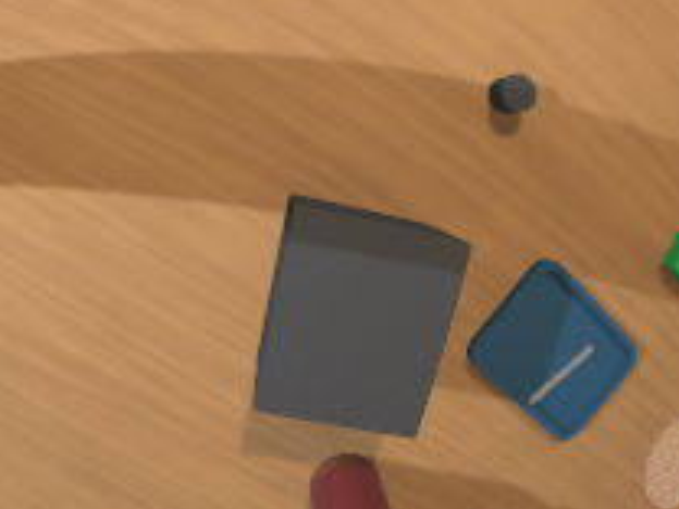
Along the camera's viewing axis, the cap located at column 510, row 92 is 344 millimeters out.
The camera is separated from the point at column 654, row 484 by 437 millimeters.
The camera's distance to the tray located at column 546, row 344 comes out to 400 millimeters.
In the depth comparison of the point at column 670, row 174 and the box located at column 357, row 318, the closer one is the box located at column 357, row 318.
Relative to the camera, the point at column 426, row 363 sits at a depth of 295 millimeters.
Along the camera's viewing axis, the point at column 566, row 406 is 411 millimeters out.
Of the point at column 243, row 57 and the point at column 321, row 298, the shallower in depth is the point at column 321, row 298.
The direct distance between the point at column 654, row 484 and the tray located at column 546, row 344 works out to 200 millimeters.
